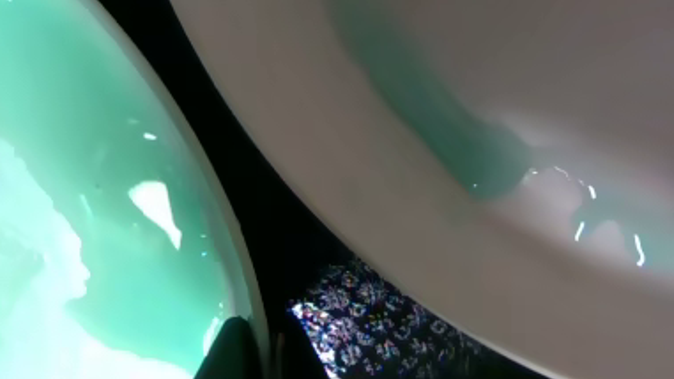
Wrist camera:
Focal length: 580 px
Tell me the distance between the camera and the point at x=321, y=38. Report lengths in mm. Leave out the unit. 87
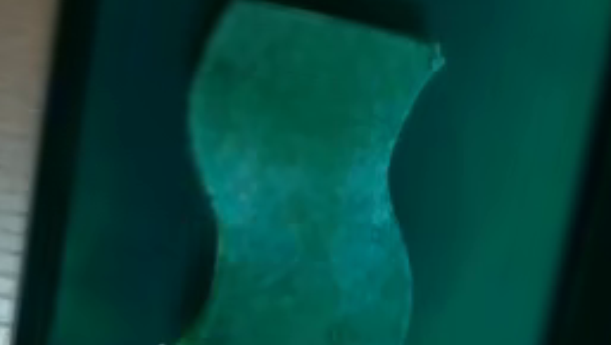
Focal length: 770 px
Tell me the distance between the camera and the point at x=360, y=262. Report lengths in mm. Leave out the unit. 239
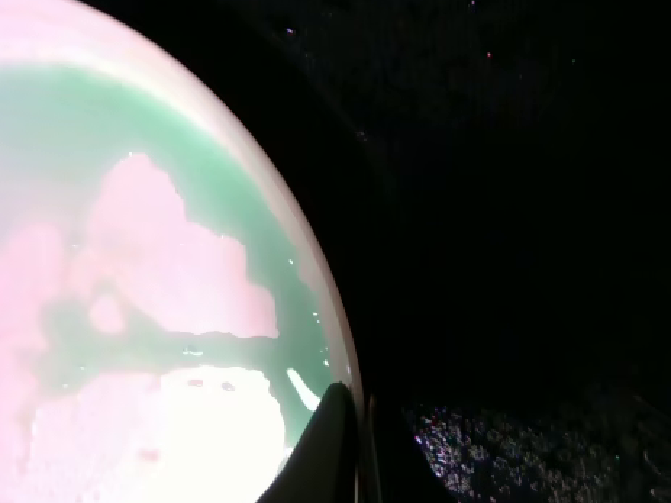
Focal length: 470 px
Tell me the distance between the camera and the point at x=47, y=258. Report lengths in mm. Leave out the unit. 121
